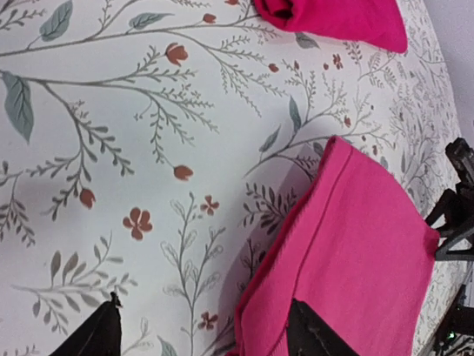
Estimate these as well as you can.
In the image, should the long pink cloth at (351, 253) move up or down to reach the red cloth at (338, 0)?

up

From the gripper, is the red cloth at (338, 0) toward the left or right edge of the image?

right

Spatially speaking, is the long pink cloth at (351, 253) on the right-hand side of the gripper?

yes

